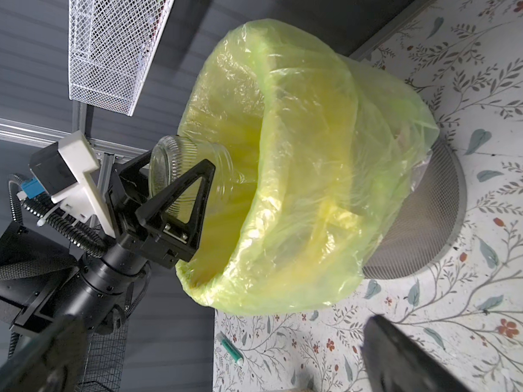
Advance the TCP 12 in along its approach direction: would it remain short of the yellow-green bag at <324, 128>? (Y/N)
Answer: N
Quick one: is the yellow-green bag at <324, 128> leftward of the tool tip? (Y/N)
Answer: N
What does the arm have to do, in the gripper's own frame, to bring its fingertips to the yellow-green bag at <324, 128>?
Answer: right 2.6 in, up 0.9 in, forward 4.9 in
